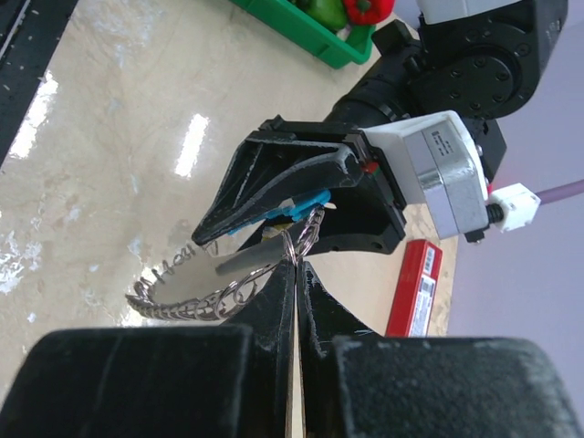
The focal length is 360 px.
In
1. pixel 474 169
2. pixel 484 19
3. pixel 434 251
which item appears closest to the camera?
pixel 474 169

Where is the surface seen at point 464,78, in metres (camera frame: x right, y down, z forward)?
(0.093, -0.082, 0.200)

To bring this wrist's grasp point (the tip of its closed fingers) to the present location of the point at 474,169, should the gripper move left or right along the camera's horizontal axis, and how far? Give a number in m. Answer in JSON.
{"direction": "right", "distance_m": 0.075}

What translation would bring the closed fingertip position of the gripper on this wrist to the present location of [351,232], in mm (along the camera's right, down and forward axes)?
(35, -13, 78)

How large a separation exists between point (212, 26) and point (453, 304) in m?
0.62

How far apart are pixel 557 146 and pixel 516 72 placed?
538mm

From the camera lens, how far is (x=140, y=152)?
1.369ft

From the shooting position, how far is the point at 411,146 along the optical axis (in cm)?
16.8

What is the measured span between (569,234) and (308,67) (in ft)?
1.58

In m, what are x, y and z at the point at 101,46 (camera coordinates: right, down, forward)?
(-0.226, -0.203, 0.406)

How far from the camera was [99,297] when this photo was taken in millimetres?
382

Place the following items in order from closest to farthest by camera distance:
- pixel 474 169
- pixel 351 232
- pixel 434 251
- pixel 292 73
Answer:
1. pixel 474 169
2. pixel 351 232
3. pixel 292 73
4. pixel 434 251

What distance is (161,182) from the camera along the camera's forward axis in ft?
1.40

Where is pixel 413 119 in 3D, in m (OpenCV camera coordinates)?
(0.058, -0.053, 0.180)

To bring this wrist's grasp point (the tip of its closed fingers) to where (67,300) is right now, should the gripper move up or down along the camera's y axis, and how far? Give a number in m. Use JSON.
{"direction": "down", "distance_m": 0.061}

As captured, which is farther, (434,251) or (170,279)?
(434,251)

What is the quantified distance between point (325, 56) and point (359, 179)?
0.43m

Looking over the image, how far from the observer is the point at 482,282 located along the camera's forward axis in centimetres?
64.5

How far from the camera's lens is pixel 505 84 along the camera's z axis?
191 millimetres

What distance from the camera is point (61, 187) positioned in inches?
14.70

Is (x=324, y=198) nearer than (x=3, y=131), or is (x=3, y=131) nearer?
(x=324, y=198)

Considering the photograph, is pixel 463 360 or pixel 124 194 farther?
pixel 124 194

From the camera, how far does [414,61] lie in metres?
0.23

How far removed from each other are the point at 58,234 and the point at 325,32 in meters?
0.42

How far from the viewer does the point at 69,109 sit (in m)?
0.38

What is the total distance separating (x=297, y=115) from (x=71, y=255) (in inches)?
13.64

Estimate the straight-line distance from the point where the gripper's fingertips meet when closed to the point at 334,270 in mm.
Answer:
404
